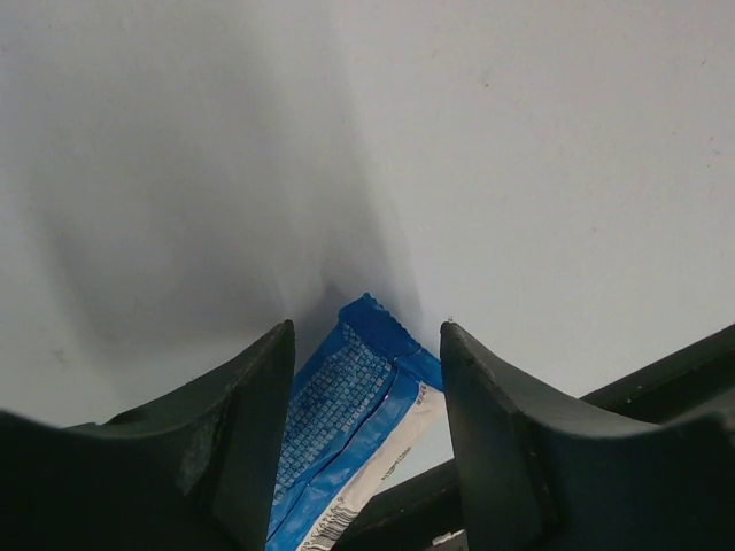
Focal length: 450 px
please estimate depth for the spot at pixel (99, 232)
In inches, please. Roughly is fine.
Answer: 5
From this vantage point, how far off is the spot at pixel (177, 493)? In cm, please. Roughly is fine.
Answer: 6
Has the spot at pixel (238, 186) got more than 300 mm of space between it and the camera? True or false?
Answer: false
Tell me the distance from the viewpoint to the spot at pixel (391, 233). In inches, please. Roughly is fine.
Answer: 6
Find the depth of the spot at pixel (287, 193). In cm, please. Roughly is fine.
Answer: 15
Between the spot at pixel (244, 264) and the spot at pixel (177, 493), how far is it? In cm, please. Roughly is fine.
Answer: 9
